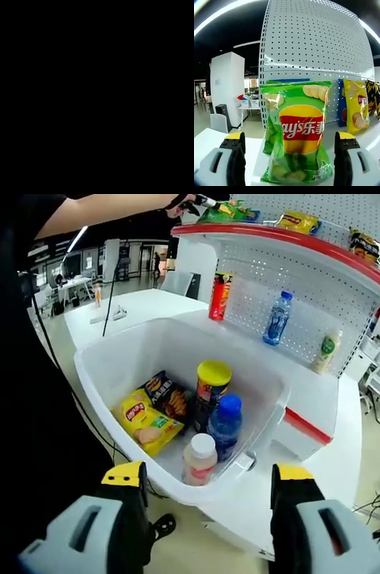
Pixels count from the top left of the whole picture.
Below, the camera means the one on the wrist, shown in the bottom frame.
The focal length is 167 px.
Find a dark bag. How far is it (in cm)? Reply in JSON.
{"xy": [168, 397], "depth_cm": 47.1}
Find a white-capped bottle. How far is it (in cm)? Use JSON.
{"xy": [200, 459], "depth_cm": 24.6}
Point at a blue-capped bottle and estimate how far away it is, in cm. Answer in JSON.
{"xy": [224, 424], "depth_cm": 29.2}
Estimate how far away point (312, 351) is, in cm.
56.1
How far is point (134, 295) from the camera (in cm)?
147.8
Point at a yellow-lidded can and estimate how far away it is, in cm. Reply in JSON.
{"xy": [213, 388], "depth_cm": 32.7}
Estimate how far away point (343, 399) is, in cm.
68.9
